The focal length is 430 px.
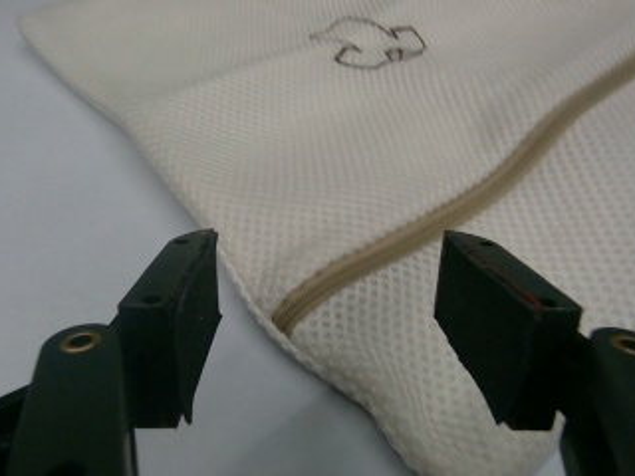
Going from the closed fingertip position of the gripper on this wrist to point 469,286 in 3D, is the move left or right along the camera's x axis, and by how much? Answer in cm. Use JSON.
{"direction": "right", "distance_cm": 2.8}

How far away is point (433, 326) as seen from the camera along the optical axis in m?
0.134

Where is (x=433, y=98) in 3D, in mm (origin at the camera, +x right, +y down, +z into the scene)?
(58, -71, 222)

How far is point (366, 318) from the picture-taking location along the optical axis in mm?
147

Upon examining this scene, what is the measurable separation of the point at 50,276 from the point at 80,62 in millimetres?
162

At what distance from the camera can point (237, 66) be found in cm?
24.1

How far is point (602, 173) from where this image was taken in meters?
0.187

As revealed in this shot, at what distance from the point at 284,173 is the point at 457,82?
10.8 centimetres

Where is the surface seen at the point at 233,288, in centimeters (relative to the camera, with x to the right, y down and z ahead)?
(-3.2, 1.9, 16.3)

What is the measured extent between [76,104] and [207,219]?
0.136 metres

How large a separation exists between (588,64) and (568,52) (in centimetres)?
1.6

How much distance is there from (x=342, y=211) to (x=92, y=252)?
0.105m

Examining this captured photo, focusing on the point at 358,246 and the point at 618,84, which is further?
the point at 618,84

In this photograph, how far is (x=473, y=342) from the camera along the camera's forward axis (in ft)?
0.287

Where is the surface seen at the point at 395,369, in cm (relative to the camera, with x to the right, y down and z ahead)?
(2.2, 3.7, 12.4)

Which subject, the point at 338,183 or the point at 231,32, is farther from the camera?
the point at 231,32

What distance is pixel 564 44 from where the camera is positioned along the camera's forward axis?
0.816 ft

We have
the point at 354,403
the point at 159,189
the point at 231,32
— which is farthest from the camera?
the point at 231,32

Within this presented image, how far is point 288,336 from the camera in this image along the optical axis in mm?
147

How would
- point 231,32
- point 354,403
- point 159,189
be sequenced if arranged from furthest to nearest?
point 231,32, point 159,189, point 354,403

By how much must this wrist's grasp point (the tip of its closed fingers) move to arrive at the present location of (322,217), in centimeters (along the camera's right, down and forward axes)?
(-0.1, -1.5, 5.9)

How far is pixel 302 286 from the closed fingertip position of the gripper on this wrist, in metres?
0.037

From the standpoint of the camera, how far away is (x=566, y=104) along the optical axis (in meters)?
0.210

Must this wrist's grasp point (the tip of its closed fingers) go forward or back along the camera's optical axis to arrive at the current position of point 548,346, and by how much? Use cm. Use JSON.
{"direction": "back", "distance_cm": 4.2}

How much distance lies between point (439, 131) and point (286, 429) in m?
0.147

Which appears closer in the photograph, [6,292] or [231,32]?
[6,292]

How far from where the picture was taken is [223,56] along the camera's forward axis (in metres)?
0.258
